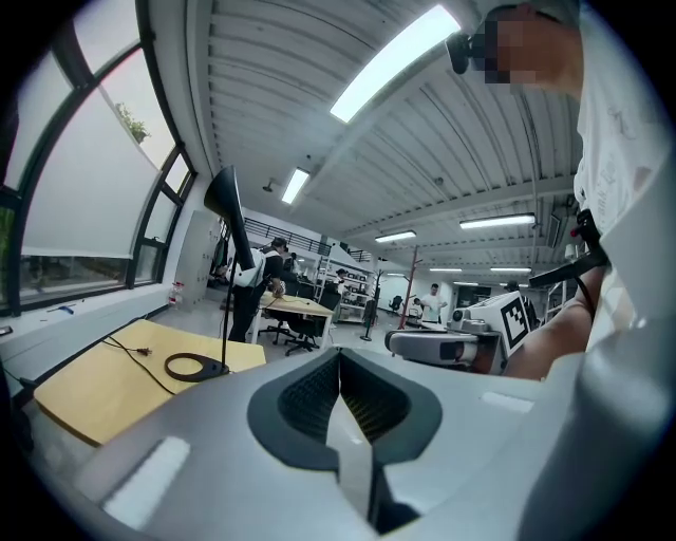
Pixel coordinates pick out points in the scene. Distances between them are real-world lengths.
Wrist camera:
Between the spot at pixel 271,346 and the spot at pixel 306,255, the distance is 3.42 metres.
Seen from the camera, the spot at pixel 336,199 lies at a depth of 3.23 metres.
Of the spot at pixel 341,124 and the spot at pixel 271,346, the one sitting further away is the spot at pixel 271,346.
